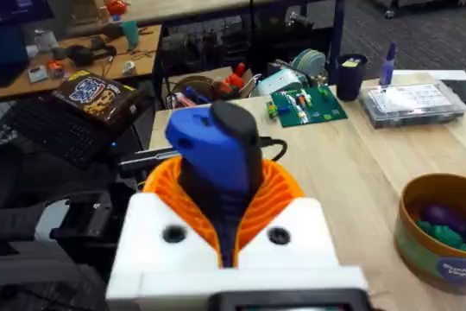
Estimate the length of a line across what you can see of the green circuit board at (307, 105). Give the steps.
True span ≈ 16.4 cm
Edges: (277, 110), (338, 102)
Apparent span = √((338 − 277)² + (110 − 102)²) = 62 px
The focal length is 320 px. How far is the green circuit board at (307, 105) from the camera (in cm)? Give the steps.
Depth = focal length × true span ÷ apparent span = 320 × 16.4 ÷ 62 = 84.6 cm
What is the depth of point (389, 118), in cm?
72.9
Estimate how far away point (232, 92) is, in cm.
109.2
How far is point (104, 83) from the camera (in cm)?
94.5
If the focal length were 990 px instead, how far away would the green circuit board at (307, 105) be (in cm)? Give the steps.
Depth = focal length × true span ÷ apparent span = 990 × 16.4 ÷ 62 = 261.9 cm
